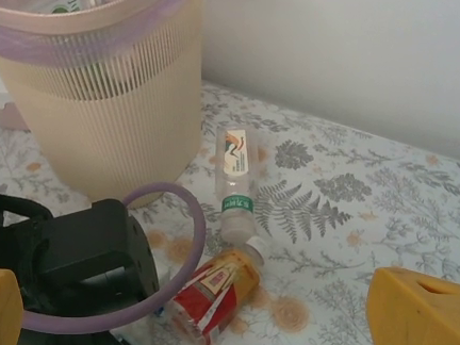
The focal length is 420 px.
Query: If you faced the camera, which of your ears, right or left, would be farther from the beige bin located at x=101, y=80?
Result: Left
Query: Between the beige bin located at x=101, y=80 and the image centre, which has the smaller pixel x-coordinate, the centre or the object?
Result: The object
